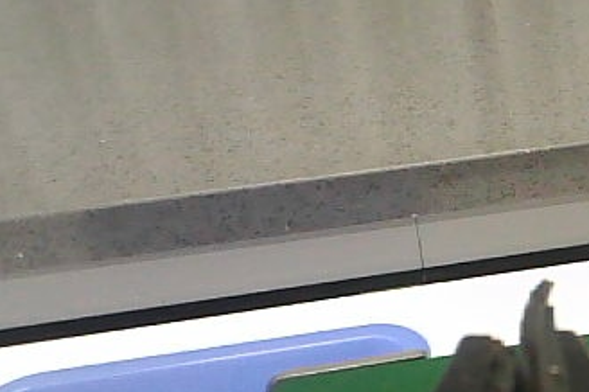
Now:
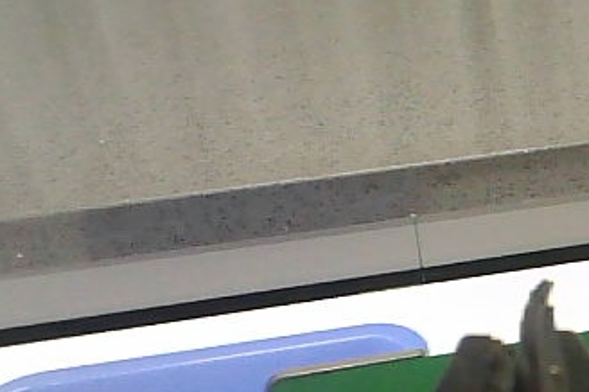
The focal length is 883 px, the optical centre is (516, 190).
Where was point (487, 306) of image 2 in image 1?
[488, 306]
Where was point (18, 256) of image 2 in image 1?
[19, 256]
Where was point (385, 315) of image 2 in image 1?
[386, 315]
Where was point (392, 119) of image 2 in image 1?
[393, 119]
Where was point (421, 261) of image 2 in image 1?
[422, 261]
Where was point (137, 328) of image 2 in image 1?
[139, 328]
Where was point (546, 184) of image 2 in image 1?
[548, 184]
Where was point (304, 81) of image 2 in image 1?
[305, 81]
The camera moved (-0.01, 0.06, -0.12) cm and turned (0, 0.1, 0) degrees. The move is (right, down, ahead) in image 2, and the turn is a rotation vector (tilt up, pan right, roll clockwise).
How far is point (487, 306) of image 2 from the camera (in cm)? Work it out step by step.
In image 1: (488, 306)
Lens distortion: small
Without the rotation = (488, 306) rotated by (0, -0.1, 0) degrees = (486, 306)
Shift in x = 486 - 487 = -1 px, too small to triangulate
Estimated depth: about 58.7 cm
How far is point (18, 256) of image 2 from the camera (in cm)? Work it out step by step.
In image 1: (19, 256)
Lens distortion: too large to triangulate
Estimated depth: about 56.4 cm
